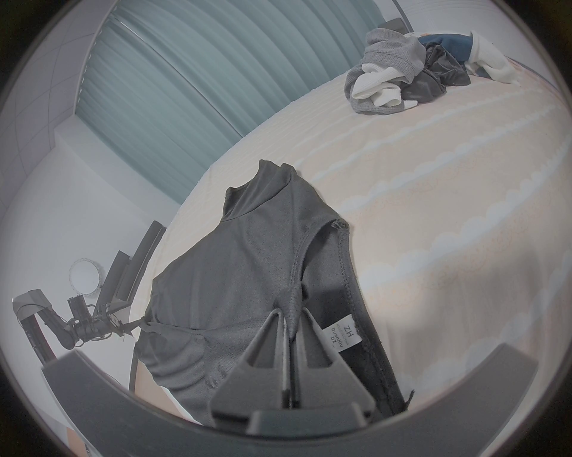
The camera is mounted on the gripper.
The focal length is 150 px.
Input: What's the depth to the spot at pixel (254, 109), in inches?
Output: 44.9 inches
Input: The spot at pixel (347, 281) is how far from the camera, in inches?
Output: 4.2 inches
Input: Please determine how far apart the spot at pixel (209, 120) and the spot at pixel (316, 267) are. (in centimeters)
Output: 170.6 centimeters
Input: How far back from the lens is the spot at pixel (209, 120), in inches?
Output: 47.7 inches
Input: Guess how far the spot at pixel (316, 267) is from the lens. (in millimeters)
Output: 128 millimeters
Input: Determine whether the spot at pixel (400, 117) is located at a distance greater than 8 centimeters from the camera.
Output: Yes
